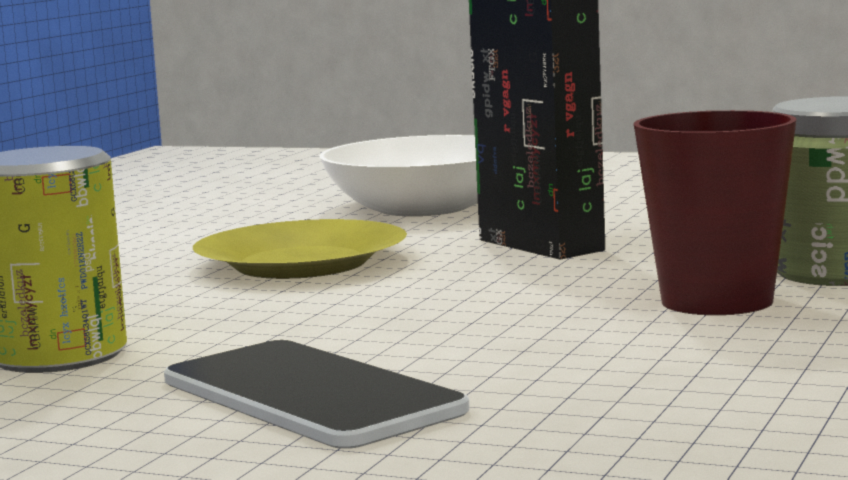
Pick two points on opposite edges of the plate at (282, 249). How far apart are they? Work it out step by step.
Physical size ≈ 12.7 cm
Edges: (200, 255), (398, 242)
Size in the image = √((398 - 200)² + (255 - 242)²) = 198 px
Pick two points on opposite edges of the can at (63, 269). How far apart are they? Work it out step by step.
Physical size ≈ 12.0 cm
Edges: (63, 146), (63, 370)
Size in the image = 370 - 146 = 224 px
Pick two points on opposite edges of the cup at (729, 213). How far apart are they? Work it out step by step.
Physical size ≈ 7.5 cm
Edges: (647, 213), (784, 213)
Size in the image = 784 - 647 = 137 px
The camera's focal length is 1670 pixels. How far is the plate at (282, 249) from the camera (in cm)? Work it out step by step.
Distance from the camera = focal length × physical size / size in the image = 1670 × 12.7 / 198 = 107.1 cm
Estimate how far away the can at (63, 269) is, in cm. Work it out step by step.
Distance from the camera = focal length × physical size / size in the image = 1670 × 12.0 / 224 = 89.5 cm
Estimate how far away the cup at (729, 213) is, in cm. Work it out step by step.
Distance from the camera = focal length × physical size / size in the image = 1670 × 7.5 / 137 = 91.4 cm
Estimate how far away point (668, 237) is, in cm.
91.7
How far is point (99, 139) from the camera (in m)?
1.614
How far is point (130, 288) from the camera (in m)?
1.058
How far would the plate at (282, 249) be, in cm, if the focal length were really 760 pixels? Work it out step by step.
Distance from the camera = focal length × physical size / size in the image = 760 × 12.7 / 198 = 48.7 cm
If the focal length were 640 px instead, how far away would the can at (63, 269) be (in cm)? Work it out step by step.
Distance from the camera = focal length × physical size / size in the image = 640 × 12.0 / 224 = 34.3 cm
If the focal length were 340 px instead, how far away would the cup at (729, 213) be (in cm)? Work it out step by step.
Distance from the camera = focal length × physical size / size in the image = 340 × 7.5 / 137 = 18.6 cm
